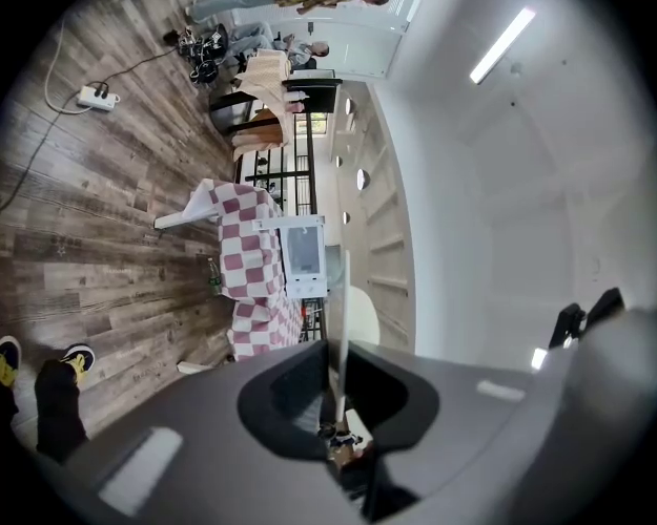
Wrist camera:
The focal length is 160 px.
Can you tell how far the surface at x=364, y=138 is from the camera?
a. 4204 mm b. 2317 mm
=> a. 4204 mm
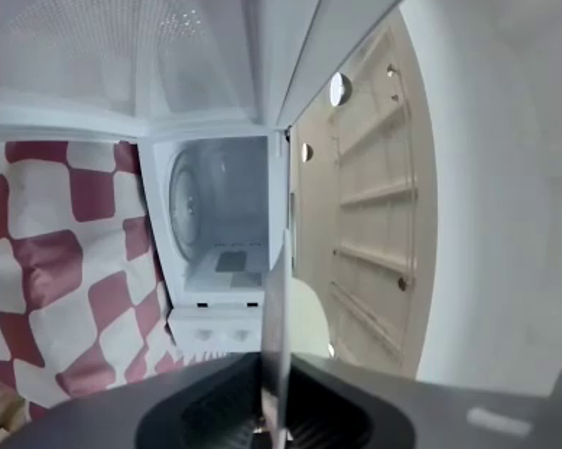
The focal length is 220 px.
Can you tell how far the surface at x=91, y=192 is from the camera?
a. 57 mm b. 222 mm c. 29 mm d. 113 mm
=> b. 222 mm
